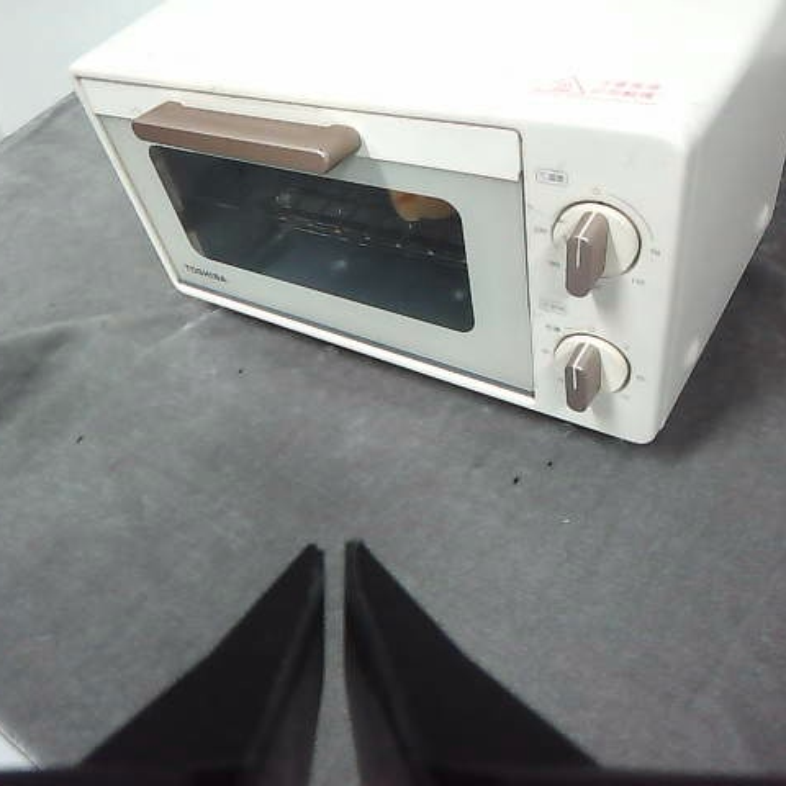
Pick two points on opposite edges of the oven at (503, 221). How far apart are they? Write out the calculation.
Real size ~ 40.8 cm
Endpoints: (141, 221), (768, 221)
Apparent size = 768 - 141 = 627 px
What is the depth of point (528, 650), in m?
0.36
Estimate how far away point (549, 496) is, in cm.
40.8
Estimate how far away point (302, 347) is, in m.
0.54
